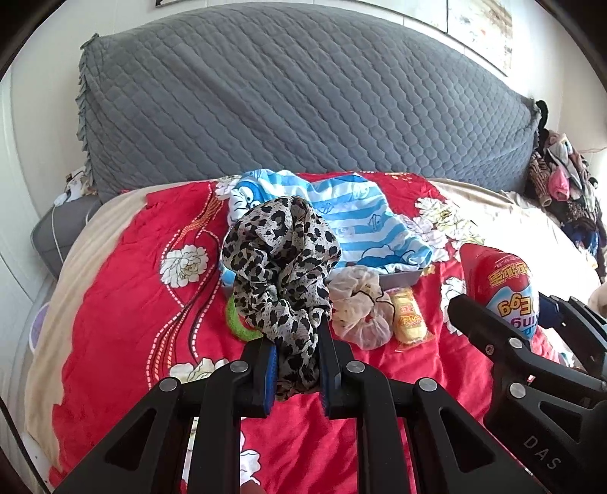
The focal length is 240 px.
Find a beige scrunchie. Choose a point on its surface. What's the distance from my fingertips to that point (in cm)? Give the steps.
Where the fingertips would meet: pixel (299, 321), depth: about 13.1 cm
Beige scrunchie: pixel (360, 308), depth: about 26.7 cm
Forward = object depth - fingertip depth = 26.7 - 13.1 = 13.6 cm
Right of the fingertips: about 7.2 cm
Down from the fingertips: about 2.2 cm
Straight-line distance = sqrt(forward^2 + right^2 + down^2) = sqrt(13.6^2 + 7.2^2 + 2.2^2) = 15.5 cm
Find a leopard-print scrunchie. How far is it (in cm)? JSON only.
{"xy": [279, 262], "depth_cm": 11.5}
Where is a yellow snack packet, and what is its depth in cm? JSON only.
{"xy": [408, 321], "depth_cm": 27.6}
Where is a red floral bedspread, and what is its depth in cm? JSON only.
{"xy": [125, 289], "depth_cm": 30.7}
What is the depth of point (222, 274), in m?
0.297
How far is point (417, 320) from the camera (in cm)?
27.8
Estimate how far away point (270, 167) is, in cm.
66.3
